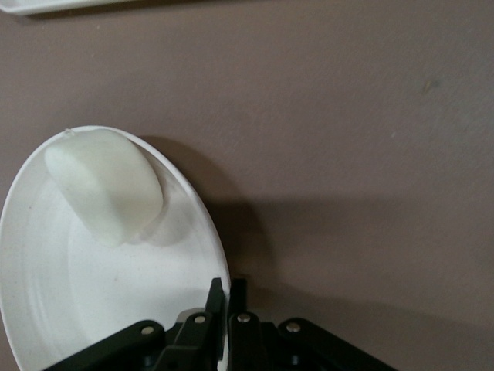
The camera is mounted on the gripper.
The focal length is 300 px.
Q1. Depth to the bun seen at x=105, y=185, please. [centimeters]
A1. 13.8 cm.

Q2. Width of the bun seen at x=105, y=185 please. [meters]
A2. 0.042 m.

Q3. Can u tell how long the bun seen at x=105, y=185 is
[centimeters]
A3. 6.5 cm.

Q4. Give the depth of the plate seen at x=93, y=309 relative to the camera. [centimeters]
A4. 19.6 cm.

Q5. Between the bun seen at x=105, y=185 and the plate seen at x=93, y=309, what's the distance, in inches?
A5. 4.2 in.

